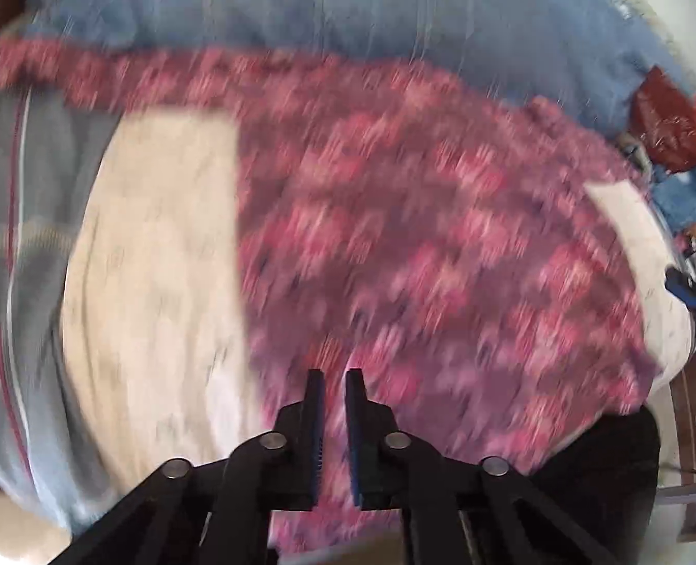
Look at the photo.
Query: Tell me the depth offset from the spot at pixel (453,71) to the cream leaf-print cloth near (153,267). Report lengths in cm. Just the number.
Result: -19.8
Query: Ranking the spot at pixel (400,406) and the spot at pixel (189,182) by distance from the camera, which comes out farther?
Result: spot at pixel (189,182)
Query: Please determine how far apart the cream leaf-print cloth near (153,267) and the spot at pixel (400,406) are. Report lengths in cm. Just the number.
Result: 17.7
